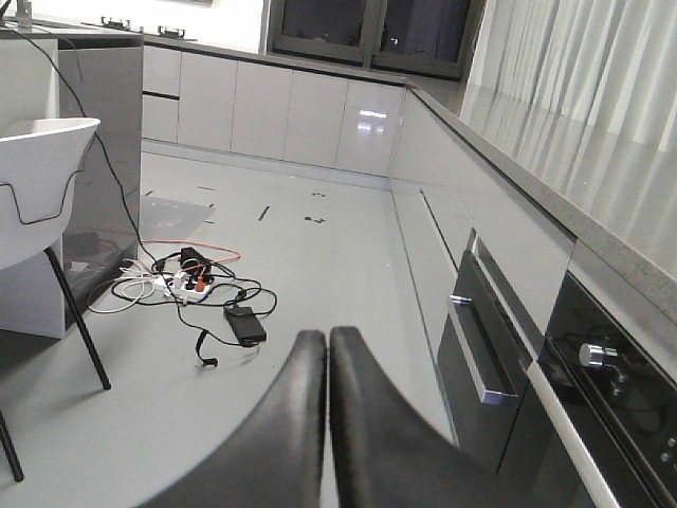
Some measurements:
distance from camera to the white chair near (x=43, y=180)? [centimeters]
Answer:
It's about 110 centimeters away.
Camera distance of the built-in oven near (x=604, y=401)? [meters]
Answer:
0.69 meters, roughly.
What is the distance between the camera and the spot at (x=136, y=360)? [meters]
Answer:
Looks like 1.64 meters.
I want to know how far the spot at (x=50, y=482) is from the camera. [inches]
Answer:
Maybe 47 inches.
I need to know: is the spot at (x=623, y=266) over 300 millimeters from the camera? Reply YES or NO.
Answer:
YES
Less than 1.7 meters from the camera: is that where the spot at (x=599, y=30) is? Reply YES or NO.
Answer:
NO
